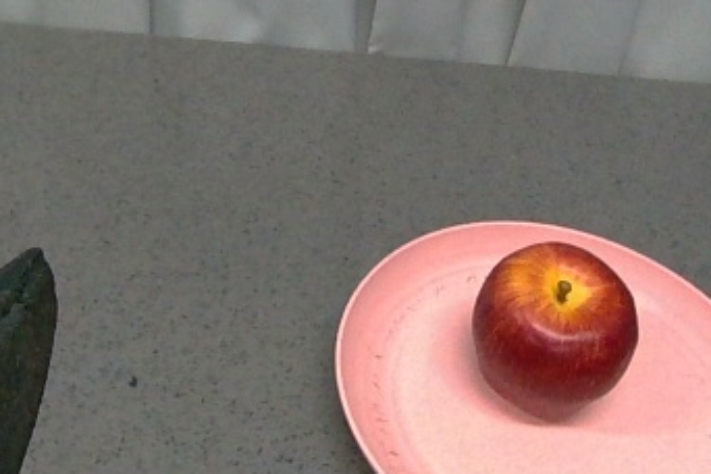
If this image were split down the middle into two tiles, which tile would lack the apple, right or left? Answer: left
If the image were mistakenly rotated 180 degrees, which side of centre would the apple land on, left or right? Answer: left
